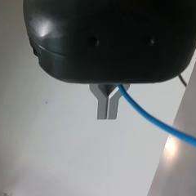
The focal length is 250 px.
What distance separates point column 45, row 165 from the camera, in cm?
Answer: 116.7 cm.
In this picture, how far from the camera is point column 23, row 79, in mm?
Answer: 1484 mm.
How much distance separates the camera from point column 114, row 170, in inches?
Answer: 39.3 in.
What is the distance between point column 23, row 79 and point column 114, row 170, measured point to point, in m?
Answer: 0.812 m.
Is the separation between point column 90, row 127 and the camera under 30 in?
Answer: No.
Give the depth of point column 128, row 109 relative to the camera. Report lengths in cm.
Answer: 106.5 cm.
